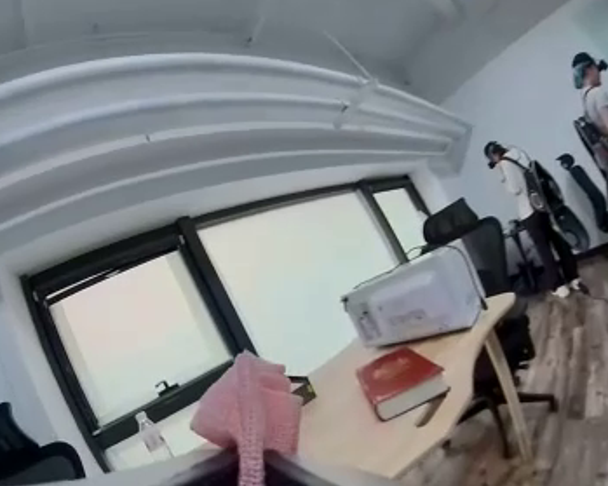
Prompt: State how much farther from the camera the point at (277, 357) is than the point at (119, 197).
Response: 323 mm

Prompt: Is the pink cloth located at (253, 418) set back farther from the camera than the point at (39, 180)?
Response: No

Prompt: Need depth of the point at (185, 290) from the camera.
Response: 1358 mm

